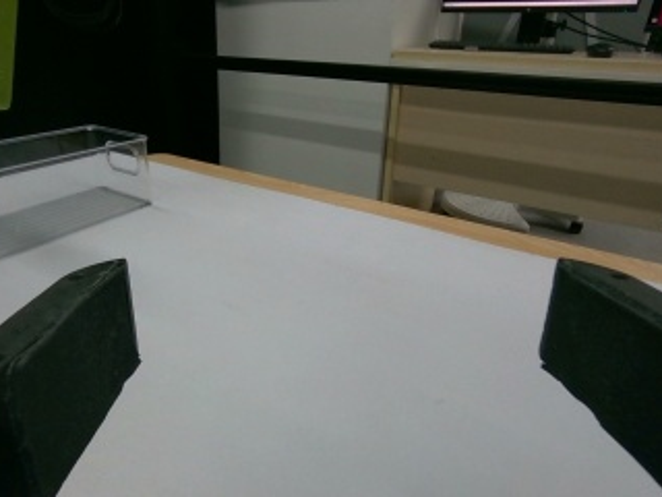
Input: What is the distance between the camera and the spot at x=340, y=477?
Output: Close to 19.7cm.
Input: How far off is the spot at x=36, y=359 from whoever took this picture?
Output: Roughly 5.7cm.
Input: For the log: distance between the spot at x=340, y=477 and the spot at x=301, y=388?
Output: Just about 5.7cm.
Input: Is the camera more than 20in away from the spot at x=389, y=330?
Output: No.
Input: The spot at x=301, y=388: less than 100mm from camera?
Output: No.
